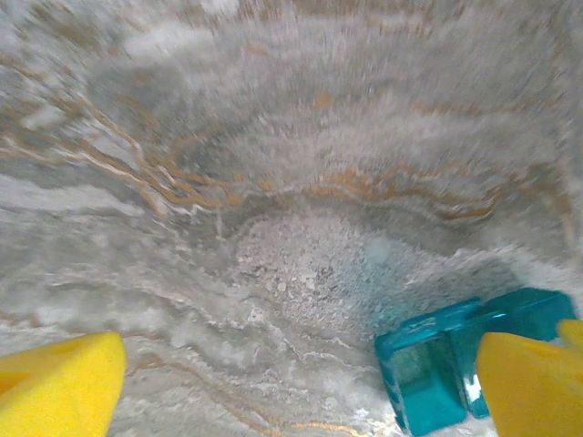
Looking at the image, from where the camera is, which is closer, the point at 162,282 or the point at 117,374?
the point at 117,374

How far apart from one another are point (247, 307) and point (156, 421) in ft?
0.21

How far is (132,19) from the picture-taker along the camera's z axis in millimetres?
159

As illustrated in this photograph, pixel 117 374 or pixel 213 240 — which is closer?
pixel 117 374

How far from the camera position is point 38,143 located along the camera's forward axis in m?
0.15

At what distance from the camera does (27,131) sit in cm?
15.3

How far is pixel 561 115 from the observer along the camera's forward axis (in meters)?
0.18

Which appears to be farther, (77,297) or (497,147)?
(497,147)

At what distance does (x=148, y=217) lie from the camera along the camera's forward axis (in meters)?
0.16

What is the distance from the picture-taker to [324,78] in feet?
0.55

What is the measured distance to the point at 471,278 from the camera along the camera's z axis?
171 mm

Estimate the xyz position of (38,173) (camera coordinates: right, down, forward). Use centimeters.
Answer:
(-11.1, -2.0, 15.3)

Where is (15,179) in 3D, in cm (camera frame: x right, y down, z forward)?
(-12.0, -1.7, 15.2)

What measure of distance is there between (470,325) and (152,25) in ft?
0.62

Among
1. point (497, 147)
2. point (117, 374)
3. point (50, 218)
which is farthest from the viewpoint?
point (497, 147)

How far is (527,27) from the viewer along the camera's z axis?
0.18 m

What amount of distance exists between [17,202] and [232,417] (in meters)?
0.13

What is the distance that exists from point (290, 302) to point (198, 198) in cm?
6.2

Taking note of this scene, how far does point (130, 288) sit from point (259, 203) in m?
0.07

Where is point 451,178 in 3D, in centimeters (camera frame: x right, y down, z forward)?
(7.5, -1.9, 17.2)

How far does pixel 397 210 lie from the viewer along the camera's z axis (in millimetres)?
169

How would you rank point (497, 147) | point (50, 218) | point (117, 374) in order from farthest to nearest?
point (497, 147) > point (50, 218) > point (117, 374)

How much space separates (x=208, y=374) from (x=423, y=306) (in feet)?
0.34
